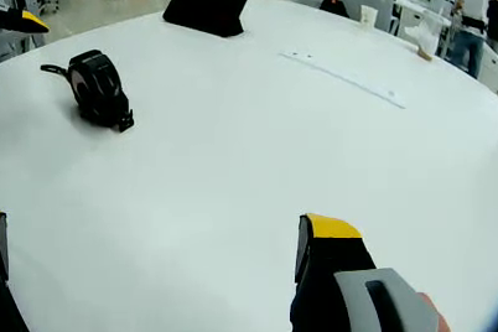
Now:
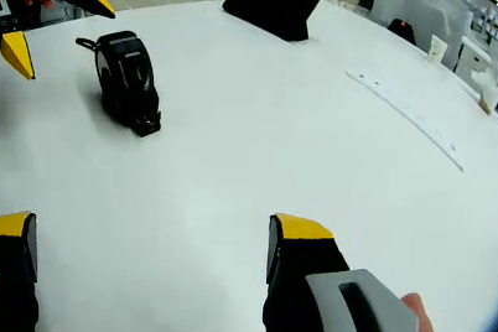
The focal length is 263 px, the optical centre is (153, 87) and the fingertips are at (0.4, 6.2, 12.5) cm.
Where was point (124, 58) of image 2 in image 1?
[97, 71]
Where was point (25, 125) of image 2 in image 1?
[18, 142]
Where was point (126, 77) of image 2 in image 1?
[101, 86]
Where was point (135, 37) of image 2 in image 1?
[101, 54]
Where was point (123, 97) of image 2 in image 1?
[99, 104]
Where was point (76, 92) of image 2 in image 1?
[56, 107]
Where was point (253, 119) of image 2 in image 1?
[207, 104]
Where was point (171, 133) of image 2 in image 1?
[143, 126]
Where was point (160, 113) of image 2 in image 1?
[132, 110]
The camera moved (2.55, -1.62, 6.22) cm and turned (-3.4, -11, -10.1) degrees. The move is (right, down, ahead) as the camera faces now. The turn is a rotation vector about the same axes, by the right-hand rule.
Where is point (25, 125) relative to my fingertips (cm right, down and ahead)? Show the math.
Match in image 1: (18, 142)
Lens distortion: too large to triangulate
Depth: about 27.5 cm
Right of the camera: about -14.8 cm
Down from the camera: about 4.4 cm
From the fingertips = (right, down, depth) - fingertips = (-14.8, 4.4, 27.5) - (0.4, 6.2, 12.5) = (-15.2, -1.8, 15.0) cm
Between the fingers? no
